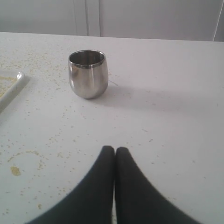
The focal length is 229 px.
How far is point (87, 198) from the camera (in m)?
0.07
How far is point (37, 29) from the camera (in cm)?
113.2
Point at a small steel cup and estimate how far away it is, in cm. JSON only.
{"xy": [88, 74], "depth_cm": 41.7}
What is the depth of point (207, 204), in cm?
28.0
